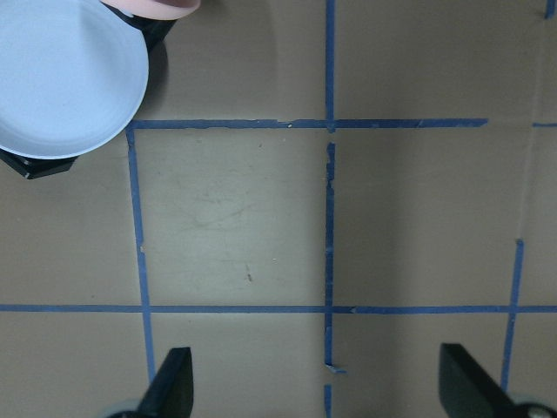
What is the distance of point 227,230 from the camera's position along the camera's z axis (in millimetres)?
510

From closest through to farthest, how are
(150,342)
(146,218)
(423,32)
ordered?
1. (423,32)
2. (146,218)
3. (150,342)

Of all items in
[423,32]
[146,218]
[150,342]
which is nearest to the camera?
[423,32]

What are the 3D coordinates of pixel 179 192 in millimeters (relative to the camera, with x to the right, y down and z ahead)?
(-125, -23, 500)

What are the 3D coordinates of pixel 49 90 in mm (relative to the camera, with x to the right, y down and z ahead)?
(-260, -135, 452)

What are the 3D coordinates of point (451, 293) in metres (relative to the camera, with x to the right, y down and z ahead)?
(0.221, 0.107, 0.524)

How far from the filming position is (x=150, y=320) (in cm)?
53.9

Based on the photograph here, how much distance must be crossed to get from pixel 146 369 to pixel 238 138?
34.1cm

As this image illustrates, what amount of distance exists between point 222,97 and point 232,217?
0.477 feet

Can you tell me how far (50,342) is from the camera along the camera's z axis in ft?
1.80

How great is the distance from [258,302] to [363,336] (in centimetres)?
14.8

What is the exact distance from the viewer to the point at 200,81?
0.47 meters

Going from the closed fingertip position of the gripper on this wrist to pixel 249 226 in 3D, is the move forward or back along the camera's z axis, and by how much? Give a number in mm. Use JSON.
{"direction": "forward", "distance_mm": 348}

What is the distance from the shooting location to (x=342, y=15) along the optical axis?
0.45 m

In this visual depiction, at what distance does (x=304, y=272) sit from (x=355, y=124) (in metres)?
0.20

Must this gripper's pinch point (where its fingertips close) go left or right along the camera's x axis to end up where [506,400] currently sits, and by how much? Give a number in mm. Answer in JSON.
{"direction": "right", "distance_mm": 51}

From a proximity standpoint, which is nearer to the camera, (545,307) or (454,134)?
(454,134)

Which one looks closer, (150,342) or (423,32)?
(423,32)

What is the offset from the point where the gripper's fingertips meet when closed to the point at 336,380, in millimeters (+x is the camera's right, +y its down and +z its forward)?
(64, 175, 394)

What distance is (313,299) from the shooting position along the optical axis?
1.735 ft

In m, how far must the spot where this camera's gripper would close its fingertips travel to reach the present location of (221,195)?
0.36

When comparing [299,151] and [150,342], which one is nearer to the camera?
[299,151]

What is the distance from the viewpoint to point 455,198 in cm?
49.5

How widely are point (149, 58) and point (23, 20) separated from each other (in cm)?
13.7

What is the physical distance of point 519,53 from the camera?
45.4 cm

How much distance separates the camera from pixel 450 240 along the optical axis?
0.51 metres

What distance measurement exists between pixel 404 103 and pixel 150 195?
1.068 ft
